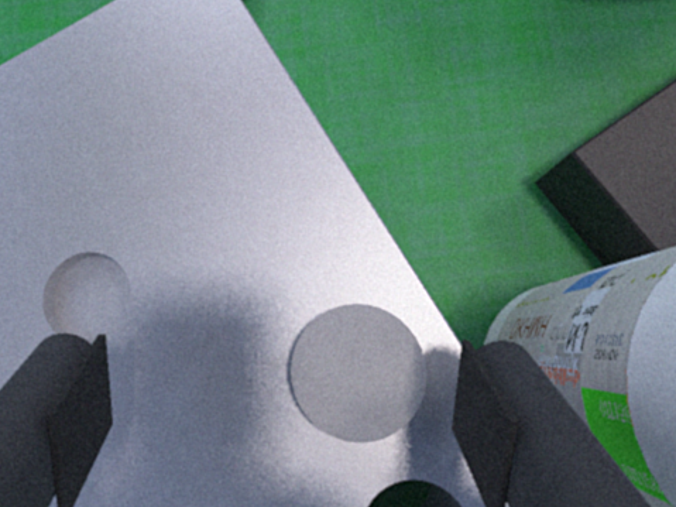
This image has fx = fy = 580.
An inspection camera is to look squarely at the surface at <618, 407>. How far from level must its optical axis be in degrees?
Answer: 0 deg
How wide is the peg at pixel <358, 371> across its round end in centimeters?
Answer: 3.0 centimetres
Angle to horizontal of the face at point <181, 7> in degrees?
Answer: 0 deg
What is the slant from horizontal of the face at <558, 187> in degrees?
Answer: 90 deg
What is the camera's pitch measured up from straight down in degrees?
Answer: 9 deg
